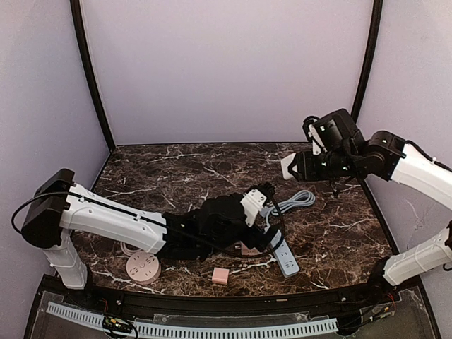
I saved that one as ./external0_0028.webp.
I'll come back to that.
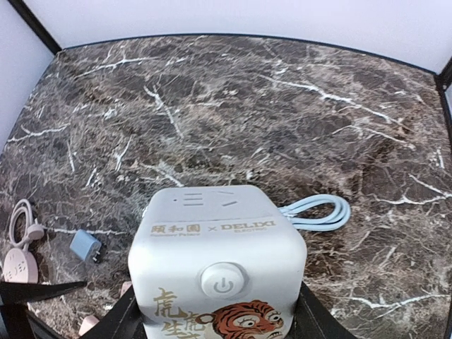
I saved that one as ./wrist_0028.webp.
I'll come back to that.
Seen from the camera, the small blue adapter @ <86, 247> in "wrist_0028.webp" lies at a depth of 13.4in.
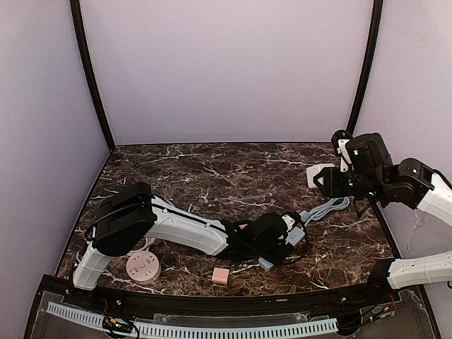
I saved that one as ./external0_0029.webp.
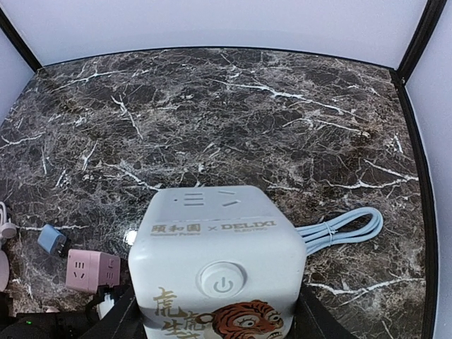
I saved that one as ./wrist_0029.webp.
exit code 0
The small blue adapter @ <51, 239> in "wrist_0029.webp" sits 13.2in from the camera.
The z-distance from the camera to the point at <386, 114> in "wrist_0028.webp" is 14.6in.
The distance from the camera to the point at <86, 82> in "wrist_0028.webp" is 20.8in.
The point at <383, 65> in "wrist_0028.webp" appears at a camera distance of 16.1in.
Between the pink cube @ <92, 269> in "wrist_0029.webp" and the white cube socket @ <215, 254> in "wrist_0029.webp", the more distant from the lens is the pink cube.
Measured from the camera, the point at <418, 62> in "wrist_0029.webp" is 16.2in away.
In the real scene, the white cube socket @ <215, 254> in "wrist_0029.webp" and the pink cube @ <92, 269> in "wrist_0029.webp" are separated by 11.4in, point to point.
